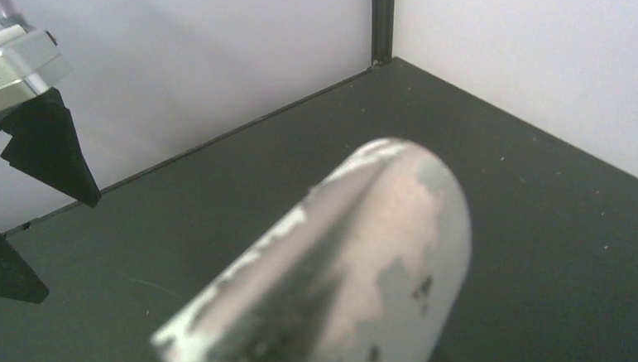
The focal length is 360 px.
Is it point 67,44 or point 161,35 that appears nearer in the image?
point 67,44

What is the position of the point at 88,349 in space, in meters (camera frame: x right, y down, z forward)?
(-0.217, 0.159, 0.329)

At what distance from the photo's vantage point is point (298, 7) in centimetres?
57.1

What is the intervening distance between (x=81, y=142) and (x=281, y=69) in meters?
0.325

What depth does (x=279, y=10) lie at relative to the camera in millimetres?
557

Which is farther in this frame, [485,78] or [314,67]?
[314,67]

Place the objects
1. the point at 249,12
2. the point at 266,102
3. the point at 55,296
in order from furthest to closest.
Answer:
1. the point at 266,102
2. the point at 249,12
3. the point at 55,296

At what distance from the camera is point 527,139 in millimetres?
471

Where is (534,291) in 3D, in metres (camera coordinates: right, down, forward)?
(0.198, 0.101, 0.326)

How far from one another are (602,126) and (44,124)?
562mm

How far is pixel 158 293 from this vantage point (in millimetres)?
364

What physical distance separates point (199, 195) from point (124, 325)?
173 mm

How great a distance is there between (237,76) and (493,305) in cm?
47.8

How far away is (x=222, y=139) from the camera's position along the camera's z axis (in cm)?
54.7

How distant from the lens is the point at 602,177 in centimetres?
41.3

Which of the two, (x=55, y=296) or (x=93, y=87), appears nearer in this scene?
(x=55, y=296)

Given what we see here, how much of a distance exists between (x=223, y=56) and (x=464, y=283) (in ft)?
1.490

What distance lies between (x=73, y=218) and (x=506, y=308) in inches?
19.99

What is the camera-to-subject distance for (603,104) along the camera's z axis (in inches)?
16.43

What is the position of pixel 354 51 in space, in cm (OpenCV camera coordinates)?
(6.8, -24.5, 68.4)

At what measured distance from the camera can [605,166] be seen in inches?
16.68

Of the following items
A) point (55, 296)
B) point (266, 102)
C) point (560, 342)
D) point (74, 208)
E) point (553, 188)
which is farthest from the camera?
point (266, 102)

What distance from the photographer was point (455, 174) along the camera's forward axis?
43.9 centimetres
